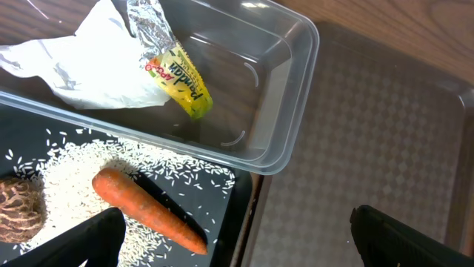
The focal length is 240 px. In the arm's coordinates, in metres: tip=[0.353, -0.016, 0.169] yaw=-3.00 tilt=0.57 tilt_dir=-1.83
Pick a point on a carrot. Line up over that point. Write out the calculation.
Carrot: at (117, 189)
Spot straight below the gripper: (199, 174)
Gap right in the picture ≈ -0.077 m
Gap up in the picture ≈ -0.010 m
Picture right, in the arm's axes = (cos(yaw), sin(yaw)) = (cos(-3.00), sin(-3.00)) = (-0.990, -0.141)
Picture up, in the arm's axes = (-sin(yaw), cos(yaw)) = (0.141, -0.990)
Move = gap right · picture right + gap up · picture up = -0.077 · (-0.990, -0.141) + (-0.010) · (0.141, -0.990) = (0.075, 0.021) m
Goal = tip + move = (0.353, -0.016) + (0.075, 0.021) = (0.428, 0.005) m
Length of the move = √(0.075² + 0.021²) = 0.078 m
Already lined up (within 0.02 m)? 0.078 ≥ 0.02, so no
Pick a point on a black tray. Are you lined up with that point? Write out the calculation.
Black tray: at (24, 134)
Spot straight below the gripper: (199, 174)
Gap right in the picture ≈ -0.168 m
Gap up in the picture ≈ 0.039 m
Picture right, in the arm's axes = (cos(yaw), sin(yaw)) = (cos(-3.00), sin(-3.00)) = (-0.990, -0.141)
Picture up, in the arm's axes = (-sin(yaw), cos(yaw)) = (0.141, -0.990)
Move = gap right · picture right + gap up · picture up = -0.168 · (-0.990, -0.141) + 0.039 · (0.141, -0.990) = (0.172, -0.015) m
Goal = tip + move = (0.353, -0.016) + (0.172, -0.015) = (0.525, -0.031) m
Length of the move = √(0.172² + (-0.015)²) = 0.173 m
Lined up (within 0.02 m)? 0.173 ≥ 0.02, so no
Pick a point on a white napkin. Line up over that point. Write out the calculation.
White napkin: at (86, 63)
Spot straight below the gripper: (199, 174)
Gap right in the picture ≈ -0.113 m
Gap up in the picture ≈ 0.109 m
Picture right, in the arm's axes = (cos(yaw), sin(yaw)) = (cos(-3.00), sin(-3.00)) = (-0.990, -0.141)
Picture up, in the arm's axes = (-sin(yaw), cos(yaw)) = (0.141, -0.990)
Move = gap right · picture right + gap up · picture up = -0.113 · (-0.990, -0.141) + 0.109 · (0.141, -0.990) = (0.127, -0.092) m
Goal = tip + move = (0.353, -0.016) + (0.127, -0.092) = (0.480, -0.108) m
Length of the move = √(0.127² + (-0.092)²) = 0.157 m
Already lined up (within 0.02 m)? 0.157 ≥ 0.02, so no
